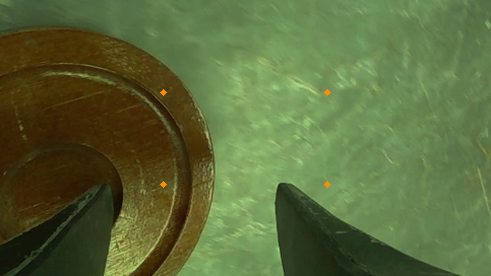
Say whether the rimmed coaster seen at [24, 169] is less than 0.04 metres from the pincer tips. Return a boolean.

False

